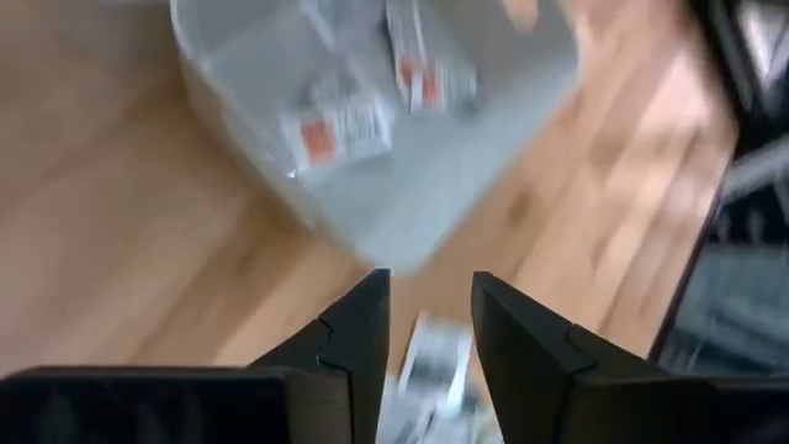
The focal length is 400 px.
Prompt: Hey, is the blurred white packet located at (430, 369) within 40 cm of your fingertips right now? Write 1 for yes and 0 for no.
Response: 1

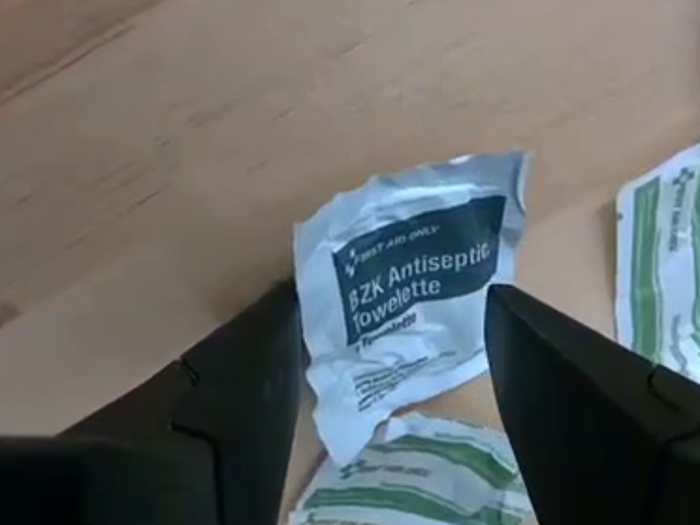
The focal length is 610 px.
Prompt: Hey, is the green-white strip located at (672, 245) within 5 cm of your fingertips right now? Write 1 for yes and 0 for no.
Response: 0

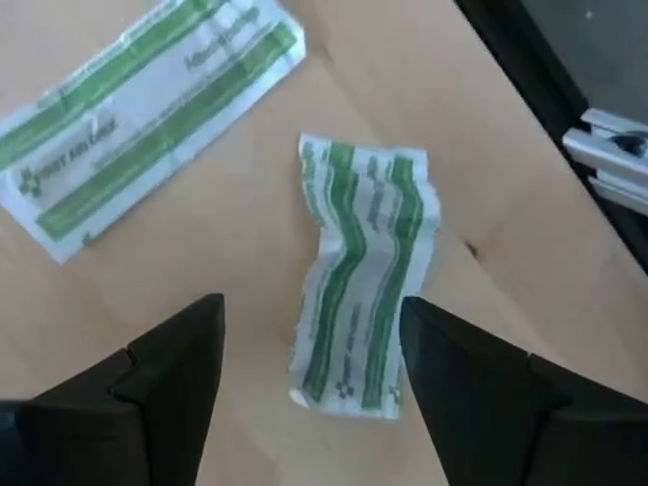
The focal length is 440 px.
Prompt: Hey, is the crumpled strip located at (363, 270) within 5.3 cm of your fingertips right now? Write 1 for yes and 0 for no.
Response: 1

